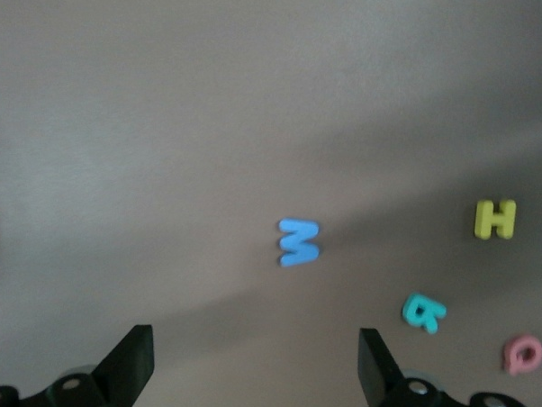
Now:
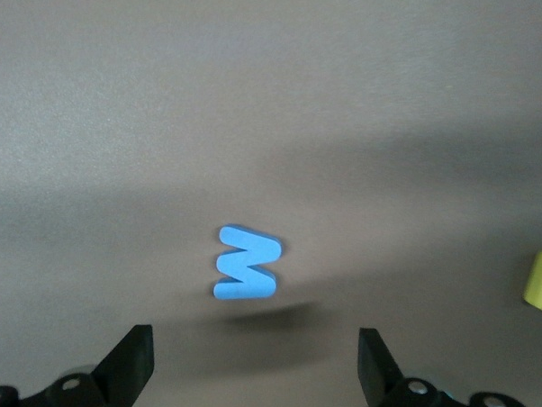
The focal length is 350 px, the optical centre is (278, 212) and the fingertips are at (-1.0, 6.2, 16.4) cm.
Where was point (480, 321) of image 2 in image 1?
[448, 253]
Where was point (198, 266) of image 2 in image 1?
[267, 248]
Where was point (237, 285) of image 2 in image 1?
[294, 255]
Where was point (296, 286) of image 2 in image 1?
[331, 248]
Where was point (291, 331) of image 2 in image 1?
[331, 280]
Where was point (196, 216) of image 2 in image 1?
[263, 215]
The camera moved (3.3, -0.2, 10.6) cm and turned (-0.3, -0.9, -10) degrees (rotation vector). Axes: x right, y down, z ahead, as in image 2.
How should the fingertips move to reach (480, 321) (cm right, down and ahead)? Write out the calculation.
Match in image 1: (448, 253)
Lens distortion: small
Corrected for the turn = (448, 253) rotated by (0.3, 0.9, 10) degrees = (445, 281)
Parallax in y = 281 - 321 = -40 px
Pixels from centre = 281 - 212 = 69 px
Depth = (focal length × move down - pixels from centre × move ahead) / parallax = (350 × (-0.2) - 69 × 10.6) / (-40) = (-70 - 731.4) / (-40) = -801.4 / (-40) = 20.0 cm
Right of the camera ≈ 11.7 cm
Down from the camera ≈ 6.3 cm
From the fingertips = (right, down, depth) - fingertips = (11.7, 6.3, 20.0) - (-1.0, 6.2, 16.4) = (12.7, 0.1, 3.6) cm
Would closing now pinch that exact spot? no
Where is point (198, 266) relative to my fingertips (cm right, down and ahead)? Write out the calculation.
Match in image 1: (267, 248)
Lens distortion: small
Corrected for the turn = (267, 248) rotated by (0.3, 0.9, 10) degrees = (267, 244)
Parallax in x = 267 - 198 = 69 px
Pixels from centre = 267 - 278 = -11 px
Depth = (focal length × move right - pixels from centre × move ahead) / parallax = (350 × 3.3 - (-11) × 10.6) / 69 = (1155 - (-116.6)) / 69 = 1271.6 / 69 = 18.4 cm
Right of the camera = (x - centre x) × depth / focal length = (198 - 278) × 18.4 / 350 = -4.2 cm
Down from the camera = (y - centre y) × depth / focal length = (266 - 212) × 18.4 / 350 = 2.8 cm
From the fingertips = (right, down, depth) - fingertips = (-4.2, 2.8, 18.4) - (-1.0, 6.2, 16.4) = (-3.2, -3.4, 2.0) cm
Would closing now pinch that exact spot? no
